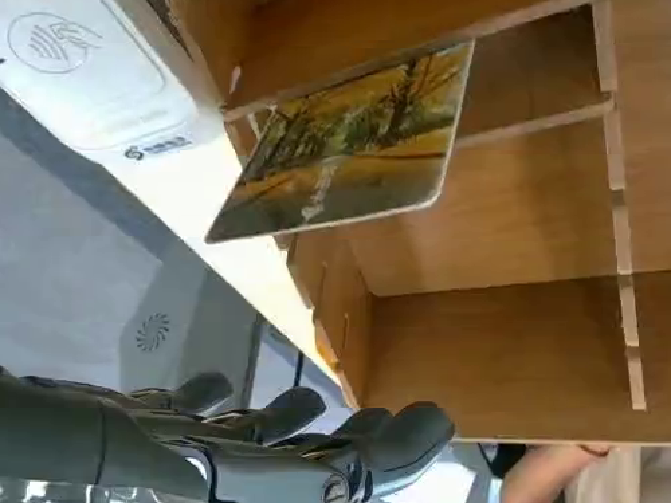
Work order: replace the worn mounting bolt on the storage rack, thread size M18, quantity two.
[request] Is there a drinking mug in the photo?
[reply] No, there is no drinking mug in view.
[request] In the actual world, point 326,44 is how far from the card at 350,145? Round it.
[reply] 5 centimeters
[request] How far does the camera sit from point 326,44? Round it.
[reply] 17 centimeters
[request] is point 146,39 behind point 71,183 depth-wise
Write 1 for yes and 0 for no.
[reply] 0
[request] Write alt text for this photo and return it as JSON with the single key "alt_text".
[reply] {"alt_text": "A dark robotic hand near a wooden box with compartments, with a card showing a tree-lined scene and a white device beside it."}
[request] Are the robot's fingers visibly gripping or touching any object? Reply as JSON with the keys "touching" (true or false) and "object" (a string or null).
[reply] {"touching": false, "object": null}
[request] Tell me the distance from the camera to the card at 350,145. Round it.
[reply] 13 centimeters
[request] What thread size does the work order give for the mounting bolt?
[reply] M18
